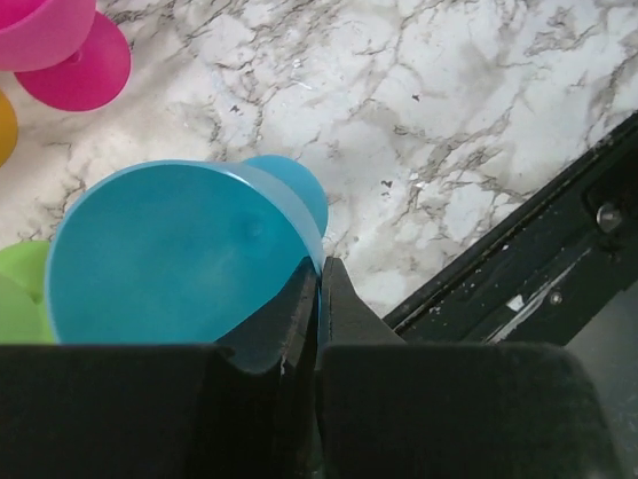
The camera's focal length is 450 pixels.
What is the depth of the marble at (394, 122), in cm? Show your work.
Actual size ≈ 52.4 cm
Edges: (20, 122), (619, 122)
Apparent size = 619 - 20 = 599 px
Distance from the camera = focal length × actual size / apparent size = 450 × 52.4 / 599 = 39.4 cm
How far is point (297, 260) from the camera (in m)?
0.185
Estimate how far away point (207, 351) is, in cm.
3.5
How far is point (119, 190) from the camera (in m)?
0.134
